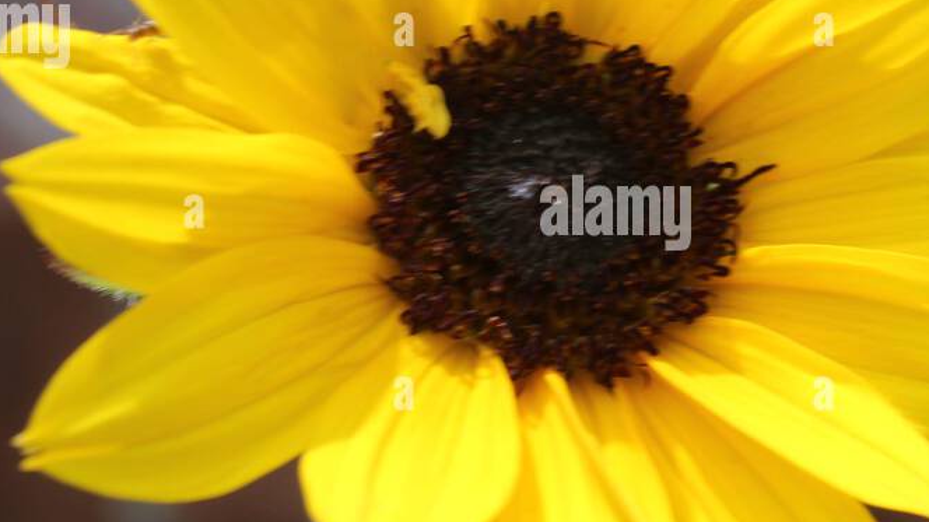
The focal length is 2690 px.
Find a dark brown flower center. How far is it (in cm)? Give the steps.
Location: (550, 203)
Edge pixels: (386, 112), (707, 287)
Span in pixels = sqrt((707 - 386)**2 + (287 - 112)**2) = 366 px
Real span ~ 4.0 cm
Depth = focal length * real span / span in pixels = 2690 * 4.0 / 366 = 29.4 cm
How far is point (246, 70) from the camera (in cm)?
26.4
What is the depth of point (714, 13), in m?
0.281
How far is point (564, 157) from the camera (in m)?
0.299
